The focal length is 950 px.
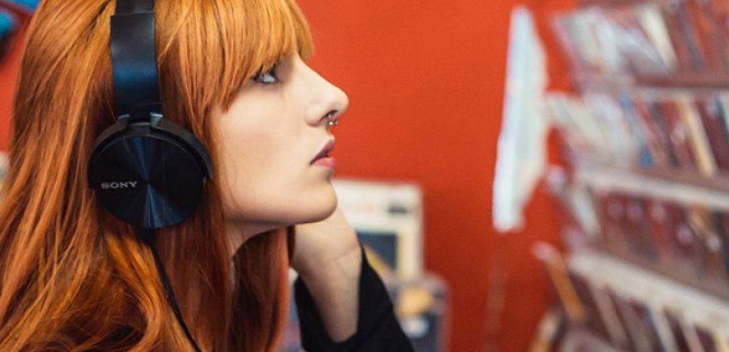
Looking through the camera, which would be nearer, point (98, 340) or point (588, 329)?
point (98, 340)

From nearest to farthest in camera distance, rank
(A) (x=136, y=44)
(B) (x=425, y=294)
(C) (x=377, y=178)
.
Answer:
(A) (x=136, y=44) → (B) (x=425, y=294) → (C) (x=377, y=178)

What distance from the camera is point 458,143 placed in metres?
2.85

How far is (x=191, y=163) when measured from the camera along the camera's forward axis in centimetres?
96

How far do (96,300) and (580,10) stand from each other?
74.8 inches

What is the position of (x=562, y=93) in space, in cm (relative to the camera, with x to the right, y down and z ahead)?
(60, -25, 290)

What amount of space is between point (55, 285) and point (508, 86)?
205cm

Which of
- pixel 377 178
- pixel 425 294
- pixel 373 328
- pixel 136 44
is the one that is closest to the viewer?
pixel 136 44

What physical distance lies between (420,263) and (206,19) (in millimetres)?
1691

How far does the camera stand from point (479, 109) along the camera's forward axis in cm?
285

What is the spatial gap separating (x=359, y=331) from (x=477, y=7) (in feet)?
5.70

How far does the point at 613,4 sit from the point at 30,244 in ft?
6.50

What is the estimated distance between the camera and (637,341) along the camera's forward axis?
2281 mm

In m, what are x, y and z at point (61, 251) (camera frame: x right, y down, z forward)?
(-0.32, 0.08, 1.01)

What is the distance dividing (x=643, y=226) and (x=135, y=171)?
160 centimetres

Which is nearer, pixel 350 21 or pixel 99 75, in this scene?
pixel 99 75

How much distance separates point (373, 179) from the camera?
2.82m

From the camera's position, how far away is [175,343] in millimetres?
1010

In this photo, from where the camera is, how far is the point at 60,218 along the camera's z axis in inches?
39.8

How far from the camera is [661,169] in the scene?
7.28 ft

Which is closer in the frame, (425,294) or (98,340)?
(98,340)

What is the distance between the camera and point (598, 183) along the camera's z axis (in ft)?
8.20

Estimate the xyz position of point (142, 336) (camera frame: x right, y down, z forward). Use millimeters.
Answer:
(-231, 167, 999)
